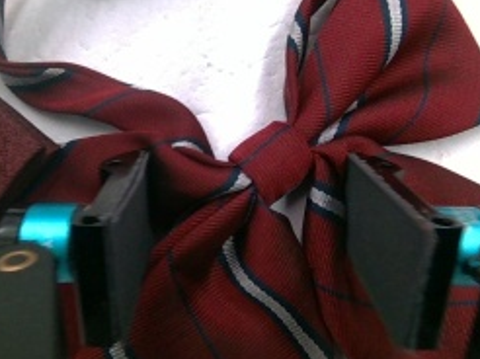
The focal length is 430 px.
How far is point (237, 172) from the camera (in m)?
0.098
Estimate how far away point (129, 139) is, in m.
0.095
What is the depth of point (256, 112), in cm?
11.5
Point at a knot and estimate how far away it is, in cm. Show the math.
Pixel: (272, 157)
Endpoints: (255, 134), (298, 185)
Apparent span = √((298 - 255)² + (185 - 134)²) = 67 px
Real span ≈ 1.6 cm
Distance from the camera = focal length · real span / apparent span = 430 · 1.6 / 67 = 10.3 cm
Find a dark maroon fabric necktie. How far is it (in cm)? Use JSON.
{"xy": [254, 305], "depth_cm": 9.9}
